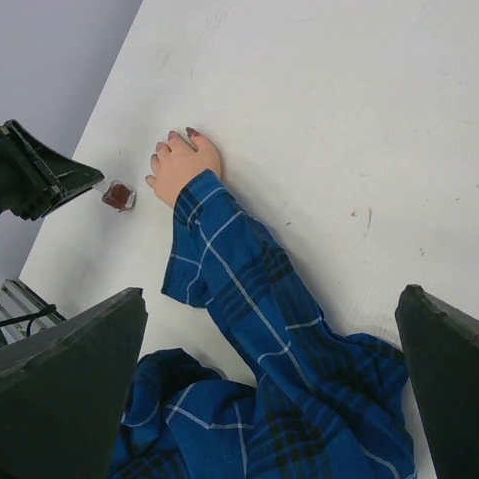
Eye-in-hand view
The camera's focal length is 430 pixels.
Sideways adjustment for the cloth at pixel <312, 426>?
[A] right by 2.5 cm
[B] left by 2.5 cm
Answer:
A
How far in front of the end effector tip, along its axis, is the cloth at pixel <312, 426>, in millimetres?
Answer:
6 mm
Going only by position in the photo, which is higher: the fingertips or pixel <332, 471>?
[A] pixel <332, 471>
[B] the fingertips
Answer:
B
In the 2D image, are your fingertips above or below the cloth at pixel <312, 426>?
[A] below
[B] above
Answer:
B
